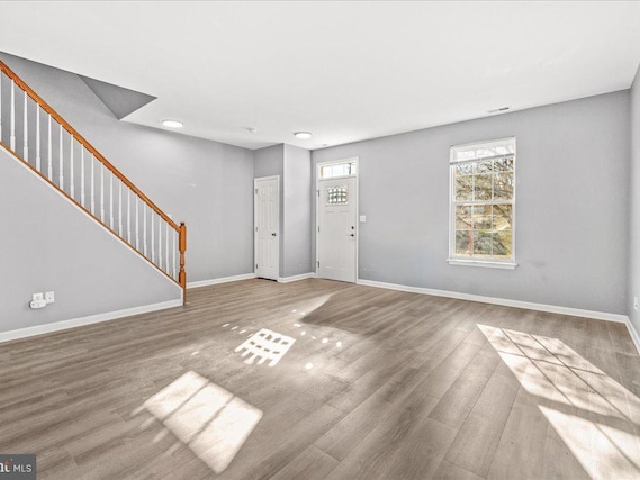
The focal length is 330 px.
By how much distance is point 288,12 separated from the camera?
96.7 inches

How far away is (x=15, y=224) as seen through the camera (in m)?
3.29

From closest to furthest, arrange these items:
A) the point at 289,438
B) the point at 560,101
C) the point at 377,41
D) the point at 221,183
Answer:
1. the point at 289,438
2. the point at 377,41
3. the point at 560,101
4. the point at 221,183

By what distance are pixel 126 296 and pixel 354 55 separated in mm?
3868

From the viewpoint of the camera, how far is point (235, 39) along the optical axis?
2822mm

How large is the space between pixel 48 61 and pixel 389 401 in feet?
14.4

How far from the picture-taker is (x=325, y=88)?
150 inches

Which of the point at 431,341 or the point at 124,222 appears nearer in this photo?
the point at 431,341

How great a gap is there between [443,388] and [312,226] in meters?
5.03

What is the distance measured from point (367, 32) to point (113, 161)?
4311mm

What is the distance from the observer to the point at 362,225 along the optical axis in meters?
6.27

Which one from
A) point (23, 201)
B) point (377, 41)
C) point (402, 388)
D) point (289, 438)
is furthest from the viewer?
point (23, 201)

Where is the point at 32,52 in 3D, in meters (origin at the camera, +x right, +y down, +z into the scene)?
(-2.71, -1.77, 3.07)

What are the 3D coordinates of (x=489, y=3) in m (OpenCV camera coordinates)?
(1.22, -1.70, 2.36)

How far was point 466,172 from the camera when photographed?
5.05 metres

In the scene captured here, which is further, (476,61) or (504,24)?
(476,61)

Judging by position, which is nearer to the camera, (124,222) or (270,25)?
(270,25)

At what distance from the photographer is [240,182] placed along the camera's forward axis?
6.79m

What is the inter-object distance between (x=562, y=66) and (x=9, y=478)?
513 centimetres

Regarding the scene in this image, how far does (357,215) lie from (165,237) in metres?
3.40

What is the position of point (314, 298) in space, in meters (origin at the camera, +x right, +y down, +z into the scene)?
(-0.09, 0.91, 5.12)

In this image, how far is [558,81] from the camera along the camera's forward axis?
142 inches

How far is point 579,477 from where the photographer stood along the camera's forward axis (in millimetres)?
1516
